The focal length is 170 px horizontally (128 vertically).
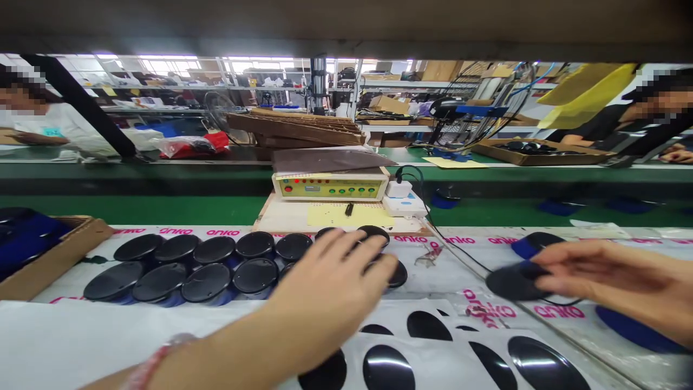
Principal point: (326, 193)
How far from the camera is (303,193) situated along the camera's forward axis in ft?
1.34

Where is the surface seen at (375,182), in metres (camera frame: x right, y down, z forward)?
(0.113, -0.033, 0.386)

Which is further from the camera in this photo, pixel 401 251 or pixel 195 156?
pixel 195 156

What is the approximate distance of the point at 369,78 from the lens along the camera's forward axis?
4.812ft

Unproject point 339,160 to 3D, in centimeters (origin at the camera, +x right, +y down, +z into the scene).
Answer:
(3.5, -11.5, 43.3)

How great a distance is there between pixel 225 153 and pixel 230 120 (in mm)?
333

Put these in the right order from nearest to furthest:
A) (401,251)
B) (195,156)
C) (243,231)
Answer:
(401,251) → (243,231) → (195,156)

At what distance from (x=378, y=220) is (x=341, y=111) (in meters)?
1.85

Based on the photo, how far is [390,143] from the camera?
2514mm

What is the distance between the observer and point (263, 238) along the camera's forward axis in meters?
0.28

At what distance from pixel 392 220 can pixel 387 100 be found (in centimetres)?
194.1

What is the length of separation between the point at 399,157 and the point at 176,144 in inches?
65.69

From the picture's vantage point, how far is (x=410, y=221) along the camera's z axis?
36.9 centimetres

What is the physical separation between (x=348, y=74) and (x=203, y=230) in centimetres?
194.3

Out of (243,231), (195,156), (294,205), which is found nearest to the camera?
(243,231)

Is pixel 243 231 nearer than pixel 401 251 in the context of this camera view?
No

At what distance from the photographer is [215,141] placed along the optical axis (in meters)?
0.82

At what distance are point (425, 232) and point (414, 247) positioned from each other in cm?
5.0

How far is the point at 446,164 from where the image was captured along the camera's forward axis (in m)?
0.71

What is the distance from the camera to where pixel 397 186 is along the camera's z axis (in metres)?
0.38

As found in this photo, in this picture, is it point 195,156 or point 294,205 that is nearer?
point 294,205

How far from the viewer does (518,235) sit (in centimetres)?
36.4

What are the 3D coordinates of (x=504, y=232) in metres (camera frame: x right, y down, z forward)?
(0.392, 0.112, 0.368)
